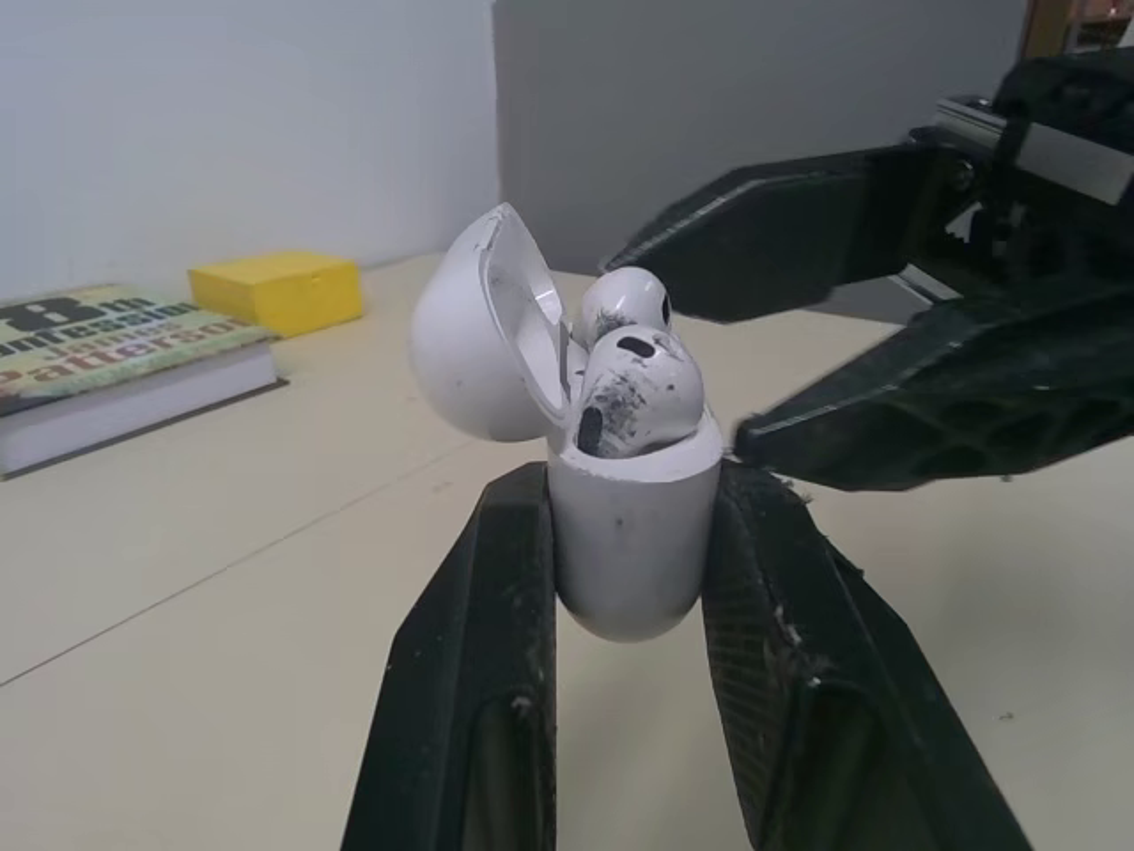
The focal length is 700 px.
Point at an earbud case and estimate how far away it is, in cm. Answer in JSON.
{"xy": [498, 362], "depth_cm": 7.6}
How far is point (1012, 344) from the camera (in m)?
0.091
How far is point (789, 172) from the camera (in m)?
0.127
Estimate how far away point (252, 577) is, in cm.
27.1
